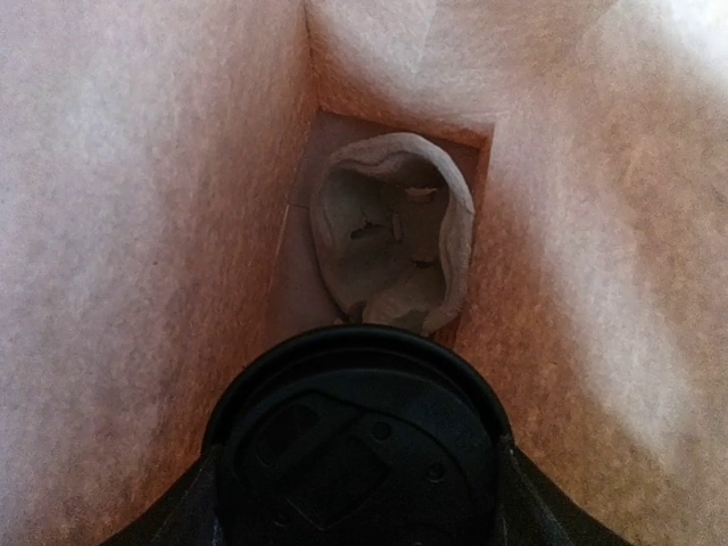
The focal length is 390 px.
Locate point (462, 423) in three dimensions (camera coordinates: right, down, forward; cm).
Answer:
(2.4, 3.5, 8.2)

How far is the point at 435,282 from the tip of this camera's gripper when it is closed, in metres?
0.14

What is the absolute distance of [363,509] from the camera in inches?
3.02

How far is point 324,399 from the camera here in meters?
0.08

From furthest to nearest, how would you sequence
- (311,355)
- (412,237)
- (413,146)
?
(412,237) → (413,146) → (311,355)

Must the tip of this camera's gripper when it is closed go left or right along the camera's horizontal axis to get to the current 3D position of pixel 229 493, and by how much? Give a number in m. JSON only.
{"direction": "left", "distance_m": 0.028}

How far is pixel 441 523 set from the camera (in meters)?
0.07

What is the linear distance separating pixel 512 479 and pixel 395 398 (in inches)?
1.25

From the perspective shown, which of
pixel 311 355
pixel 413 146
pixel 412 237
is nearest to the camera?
pixel 311 355

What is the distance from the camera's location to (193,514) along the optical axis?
61 millimetres

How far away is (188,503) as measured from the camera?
0.06 meters

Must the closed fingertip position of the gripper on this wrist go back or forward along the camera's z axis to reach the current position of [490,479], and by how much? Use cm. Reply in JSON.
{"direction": "back", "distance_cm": 1.9}

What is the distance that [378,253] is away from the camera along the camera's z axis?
22.1cm

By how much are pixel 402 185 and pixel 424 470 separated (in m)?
0.16

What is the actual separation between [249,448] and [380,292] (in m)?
0.15

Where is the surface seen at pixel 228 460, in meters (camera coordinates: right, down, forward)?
(-0.029, 0.043, 0.079)

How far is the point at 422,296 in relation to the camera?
0.709ft

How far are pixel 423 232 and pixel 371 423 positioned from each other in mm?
149

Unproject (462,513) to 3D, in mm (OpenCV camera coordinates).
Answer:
(24, 55, 74)

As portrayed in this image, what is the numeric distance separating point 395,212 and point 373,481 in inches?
6.37

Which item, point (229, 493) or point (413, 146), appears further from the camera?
point (413, 146)

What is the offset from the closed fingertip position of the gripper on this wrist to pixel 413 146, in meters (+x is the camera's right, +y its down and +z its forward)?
(0.028, -0.113, 0.094)

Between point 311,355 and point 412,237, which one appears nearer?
point 311,355

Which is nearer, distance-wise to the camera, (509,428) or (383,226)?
(509,428)

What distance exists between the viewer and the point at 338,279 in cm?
22.0

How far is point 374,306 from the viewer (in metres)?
0.22
